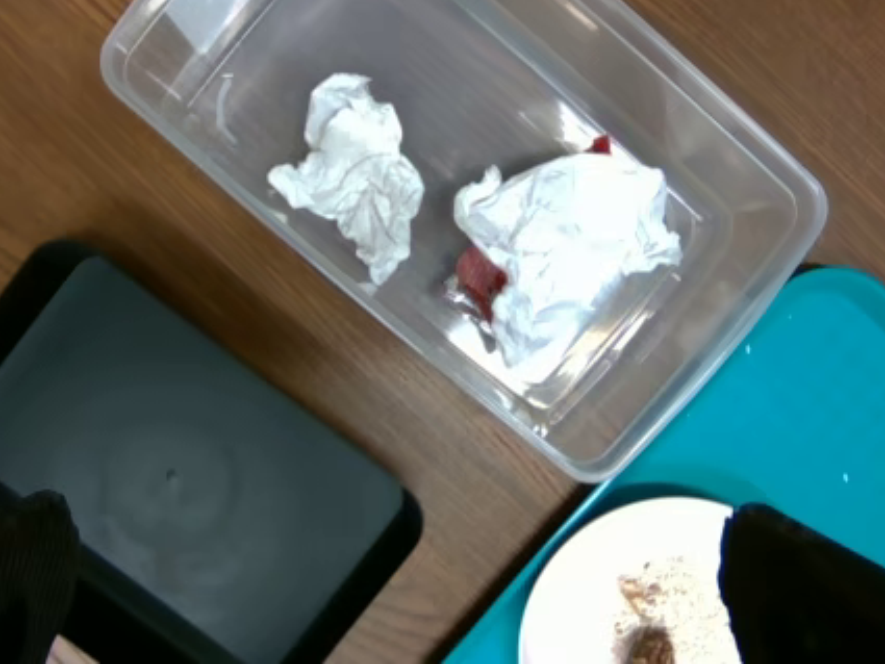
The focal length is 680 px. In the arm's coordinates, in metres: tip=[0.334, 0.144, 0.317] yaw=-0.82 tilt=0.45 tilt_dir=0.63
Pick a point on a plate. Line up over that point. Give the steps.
Plate: pixel (665, 527)
Spot straight below the gripper: (370, 339)
Offset right in the image ≈ 0.184 m
Offset up in the image ≈ -0.114 m
Image right, in the arm's axes = (cos(yaw), sin(yaw)) = (cos(-0.82), sin(-0.82)) = (0.682, -0.731)
Image up, in the arm's axes = (-sin(yaw), cos(yaw)) = (0.731, 0.682)
Move = offset right · image right + offset up · image up = 0.184 · (0.682, -0.731) + (-0.114) · (0.731, 0.682) = (0.042, -0.212) m
Goal = tip + move = (0.334, 0.144) + (0.042, -0.212) = (0.376, -0.068) m
Length of the move = √(0.042² + (-0.212)²) = 0.216 m
Lined up before moving (within 0.02 m)? 0.216 ≥ 0.02, so no
